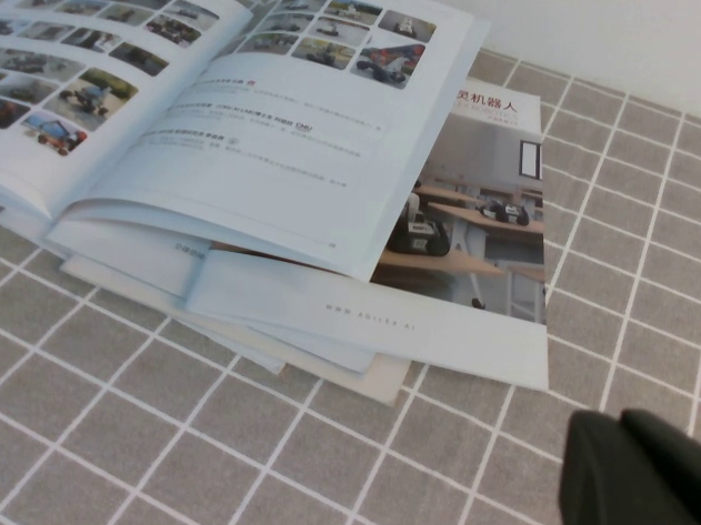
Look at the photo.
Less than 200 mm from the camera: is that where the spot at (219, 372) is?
No
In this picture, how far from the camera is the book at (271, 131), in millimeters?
424
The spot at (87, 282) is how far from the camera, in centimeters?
39.3
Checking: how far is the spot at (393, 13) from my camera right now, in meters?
0.524
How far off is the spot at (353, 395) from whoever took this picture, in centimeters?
36.5
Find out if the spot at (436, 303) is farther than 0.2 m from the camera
Yes
